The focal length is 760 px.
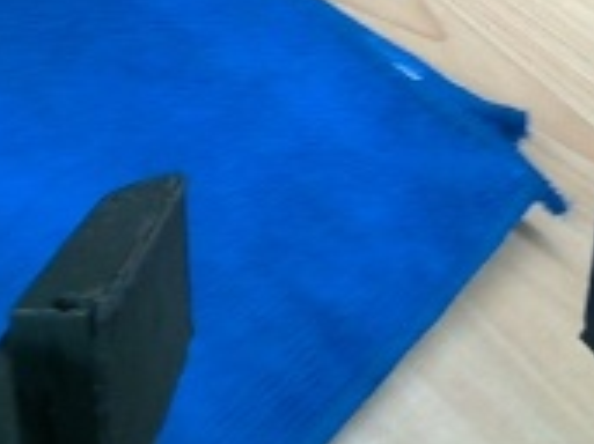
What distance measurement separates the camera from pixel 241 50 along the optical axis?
0.672 ft

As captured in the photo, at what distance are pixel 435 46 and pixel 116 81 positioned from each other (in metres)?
0.09

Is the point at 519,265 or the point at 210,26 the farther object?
the point at 210,26

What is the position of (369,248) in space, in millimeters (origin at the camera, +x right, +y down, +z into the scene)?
(18, 6, 180)

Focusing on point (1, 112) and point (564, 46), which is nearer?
point (1, 112)

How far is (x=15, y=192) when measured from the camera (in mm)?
181

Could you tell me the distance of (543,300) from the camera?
18.1 cm

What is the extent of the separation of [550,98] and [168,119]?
10.6cm

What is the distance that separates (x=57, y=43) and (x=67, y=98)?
18 mm

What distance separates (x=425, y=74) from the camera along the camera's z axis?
20.0 centimetres

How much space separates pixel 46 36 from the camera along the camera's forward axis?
202mm

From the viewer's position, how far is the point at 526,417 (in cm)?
16.8

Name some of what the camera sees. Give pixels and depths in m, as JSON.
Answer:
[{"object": "cloth", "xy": [26, 161], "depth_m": 0.185}]

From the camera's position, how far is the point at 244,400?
163 mm

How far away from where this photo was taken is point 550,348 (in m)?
0.18

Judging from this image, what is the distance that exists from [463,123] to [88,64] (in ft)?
0.33

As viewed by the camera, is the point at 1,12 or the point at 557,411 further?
the point at 1,12

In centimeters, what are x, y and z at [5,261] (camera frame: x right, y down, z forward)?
(-6.4, 0.9, 17.1)
